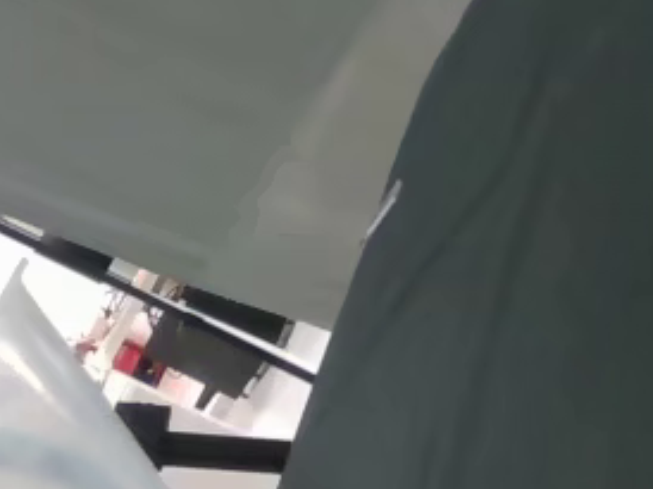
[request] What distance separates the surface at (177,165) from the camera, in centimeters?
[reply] Somewhere near 210.5 cm.
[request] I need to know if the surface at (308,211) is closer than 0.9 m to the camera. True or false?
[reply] false
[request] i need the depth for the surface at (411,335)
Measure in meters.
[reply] Looks like 0.611 m.
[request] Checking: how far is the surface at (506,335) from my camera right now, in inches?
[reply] Roughly 18.6 in from the viewpoint.
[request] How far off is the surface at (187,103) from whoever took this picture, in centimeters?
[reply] Close to 202.9 cm.
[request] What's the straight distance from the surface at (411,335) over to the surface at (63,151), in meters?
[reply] Close to 1.569 m.
